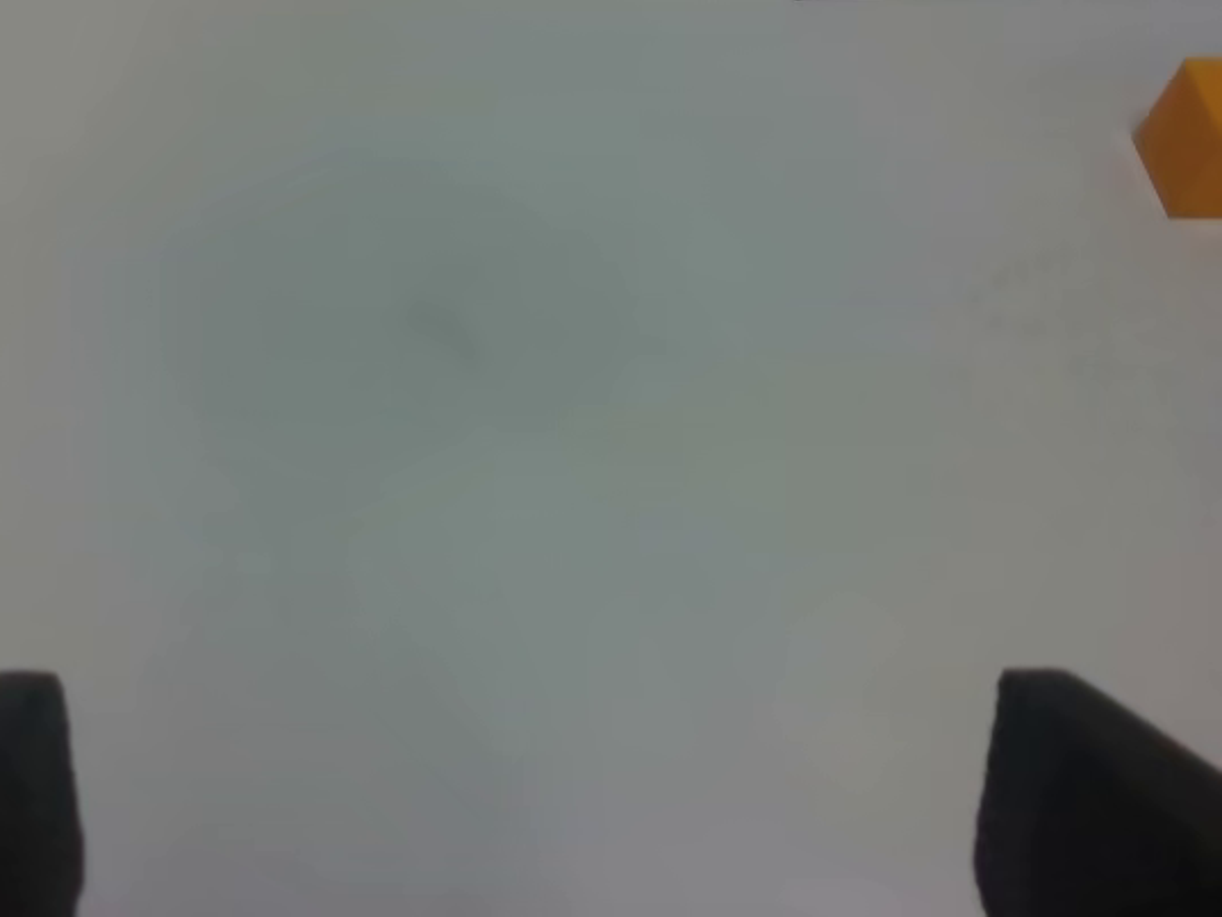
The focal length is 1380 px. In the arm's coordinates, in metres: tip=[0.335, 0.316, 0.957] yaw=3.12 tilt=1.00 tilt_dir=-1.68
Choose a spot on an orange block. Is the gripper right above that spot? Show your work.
Orange block: at (1184, 135)
Where the gripper would land: below the picture
Offset right in the picture ~ 0.261 m
Offset up in the picture ~ 0.290 m
Picture right, in the arm's axes = (cos(yaw), sin(yaw)) = (cos(3.12), sin(3.12)) = (-1.000, 0.022)
Picture up, in the arm's axes = (-sin(yaw), cos(yaw)) = (-0.022, -1.000)
Move = offset right * picture right + offset up * picture up = 0.261 * (-1.000, 0.022) + 0.290 * (-0.022, -1.000) = (-0.267, -0.284) m
New position = tip + move = (0.335, 0.316) + (-0.267, -0.284) = (0.068, 0.032) m
Distance to move = sqrt((-0.267)**2 + (-0.284)**2) = 0.390 m
Lined up (within 0.02 m)? 0.390 >= 0.02, so no
